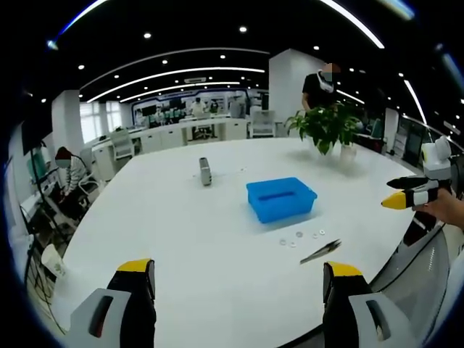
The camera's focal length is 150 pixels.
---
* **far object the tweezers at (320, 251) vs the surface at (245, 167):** surface at (245, 167)
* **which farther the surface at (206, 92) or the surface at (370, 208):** surface at (206, 92)
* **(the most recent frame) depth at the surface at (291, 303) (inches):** 7.5
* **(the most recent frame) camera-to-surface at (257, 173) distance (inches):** 24.2
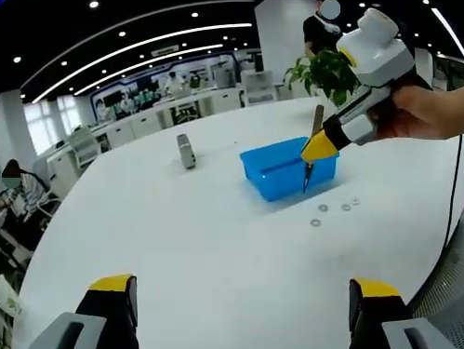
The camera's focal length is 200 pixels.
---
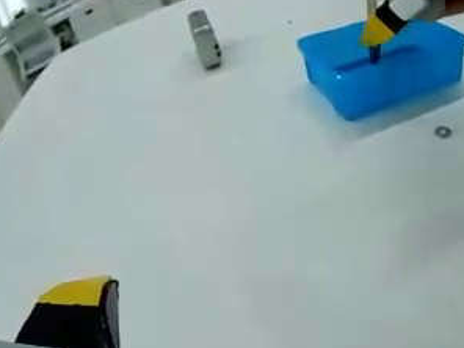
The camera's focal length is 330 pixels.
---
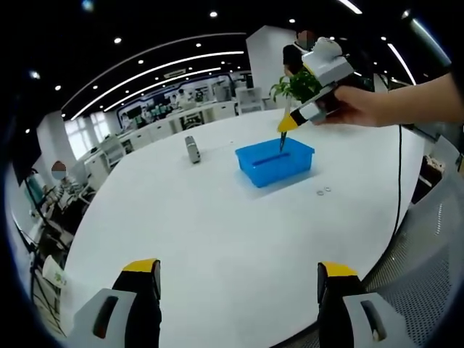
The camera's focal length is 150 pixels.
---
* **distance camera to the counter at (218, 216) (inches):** 11.0
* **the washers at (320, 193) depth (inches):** 11.2
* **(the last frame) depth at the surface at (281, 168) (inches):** 12.7
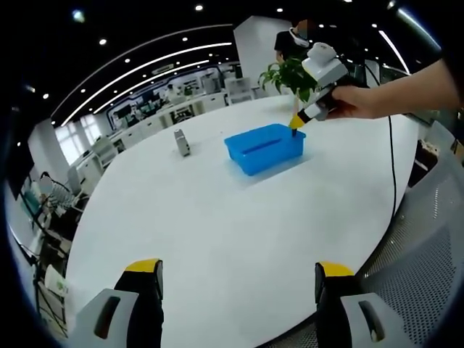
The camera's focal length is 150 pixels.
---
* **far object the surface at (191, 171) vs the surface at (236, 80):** surface at (236, 80)
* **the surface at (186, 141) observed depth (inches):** 17.5
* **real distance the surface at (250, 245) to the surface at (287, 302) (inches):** 3.8
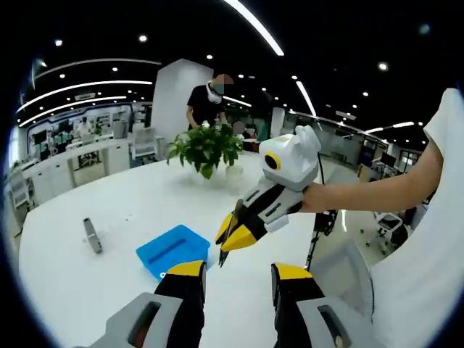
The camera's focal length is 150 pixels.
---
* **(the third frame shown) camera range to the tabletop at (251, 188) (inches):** 11.3
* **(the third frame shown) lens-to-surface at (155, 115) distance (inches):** 17.2
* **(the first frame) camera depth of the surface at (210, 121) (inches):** 106.5
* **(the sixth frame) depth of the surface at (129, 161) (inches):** 81.1
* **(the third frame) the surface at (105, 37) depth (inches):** 36.5
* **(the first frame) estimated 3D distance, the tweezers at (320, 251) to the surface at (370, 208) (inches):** 12.1
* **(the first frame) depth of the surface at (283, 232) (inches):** 13.3
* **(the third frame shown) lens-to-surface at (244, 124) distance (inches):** 14.0
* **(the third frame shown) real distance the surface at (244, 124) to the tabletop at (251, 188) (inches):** 3.8
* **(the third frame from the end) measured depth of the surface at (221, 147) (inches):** 22.3
